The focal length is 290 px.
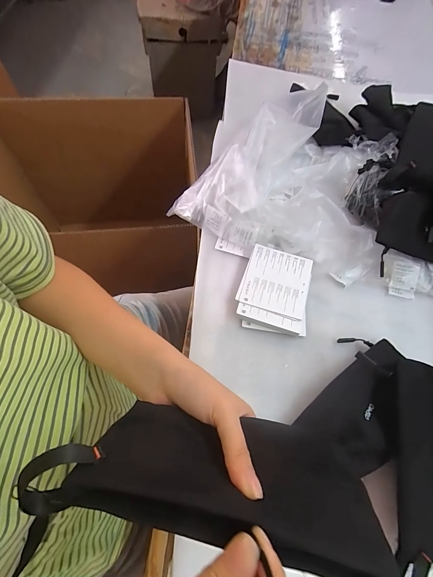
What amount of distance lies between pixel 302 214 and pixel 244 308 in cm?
16.1

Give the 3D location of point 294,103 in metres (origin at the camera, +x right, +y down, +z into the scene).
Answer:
(0.142, -0.335, 0.528)

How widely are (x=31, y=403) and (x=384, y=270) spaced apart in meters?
0.469

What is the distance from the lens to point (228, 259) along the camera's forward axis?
1.496 feet

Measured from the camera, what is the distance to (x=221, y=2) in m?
1.305

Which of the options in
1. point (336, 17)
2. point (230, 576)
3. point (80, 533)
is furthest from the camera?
point (336, 17)

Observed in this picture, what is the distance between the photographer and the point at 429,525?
0.967 feet

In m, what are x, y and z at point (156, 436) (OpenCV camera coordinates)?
(-0.044, 0.108, 0.212)

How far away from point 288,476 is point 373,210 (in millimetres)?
420

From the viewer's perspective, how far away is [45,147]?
99.8 centimetres

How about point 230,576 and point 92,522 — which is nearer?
point 230,576

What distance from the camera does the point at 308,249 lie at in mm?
450

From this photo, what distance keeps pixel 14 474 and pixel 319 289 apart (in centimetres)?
40.4

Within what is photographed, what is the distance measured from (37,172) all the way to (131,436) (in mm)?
1138

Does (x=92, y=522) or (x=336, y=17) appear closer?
(x=92, y=522)

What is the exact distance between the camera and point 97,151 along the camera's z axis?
1.008 m

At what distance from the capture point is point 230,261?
17.92 inches

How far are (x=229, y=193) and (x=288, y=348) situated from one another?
247 mm

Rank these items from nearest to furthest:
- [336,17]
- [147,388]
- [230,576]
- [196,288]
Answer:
1. [230,576]
2. [147,388]
3. [196,288]
4. [336,17]

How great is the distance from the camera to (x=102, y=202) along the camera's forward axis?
111.4cm

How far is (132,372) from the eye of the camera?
25.8 centimetres

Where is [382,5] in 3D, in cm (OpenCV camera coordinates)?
(48.6, -83.1, 85.5)

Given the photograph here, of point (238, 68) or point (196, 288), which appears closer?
point (196, 288)
